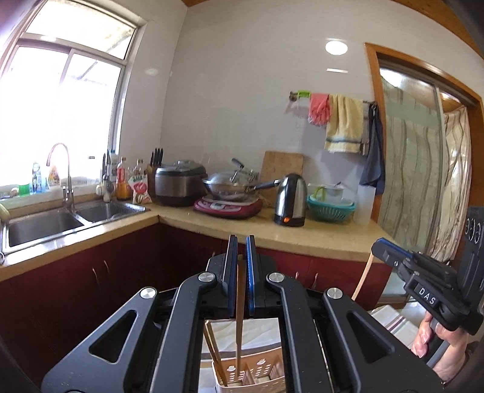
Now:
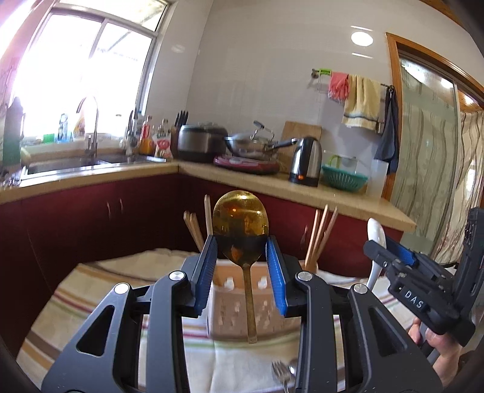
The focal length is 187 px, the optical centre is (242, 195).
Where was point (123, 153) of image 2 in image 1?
[100, 199]
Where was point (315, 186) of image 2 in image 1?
[301, 226]
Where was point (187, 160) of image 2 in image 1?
[167, 205]
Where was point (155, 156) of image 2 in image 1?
[133, 202]
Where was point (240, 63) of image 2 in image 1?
[213, 90]
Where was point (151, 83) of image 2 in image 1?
[122, 118]
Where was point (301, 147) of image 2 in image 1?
[285, 188]
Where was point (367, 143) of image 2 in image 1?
[352, 165]
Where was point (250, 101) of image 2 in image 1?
[226, 131]
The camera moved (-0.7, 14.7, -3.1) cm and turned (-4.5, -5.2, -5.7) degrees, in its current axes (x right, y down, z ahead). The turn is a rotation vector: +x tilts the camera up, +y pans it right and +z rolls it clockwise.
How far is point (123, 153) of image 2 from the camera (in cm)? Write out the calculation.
Same point in image 1: (100, 199)
Lens distortion: too large to triangulate
Estimated depth ≈ 105.0 cm
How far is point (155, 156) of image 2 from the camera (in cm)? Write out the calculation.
Same point in image 1: (133, 202)
Lens distortion: too large to triangulate
Estimated depth ≈ 105.5 cm
